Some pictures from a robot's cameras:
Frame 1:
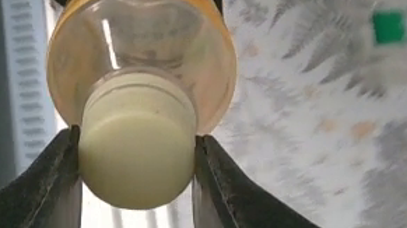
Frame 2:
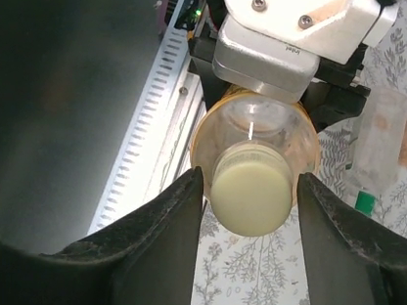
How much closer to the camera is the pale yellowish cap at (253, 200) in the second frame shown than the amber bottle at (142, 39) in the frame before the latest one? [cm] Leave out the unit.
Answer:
2.3
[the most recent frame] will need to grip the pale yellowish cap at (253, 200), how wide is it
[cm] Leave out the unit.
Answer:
3.1
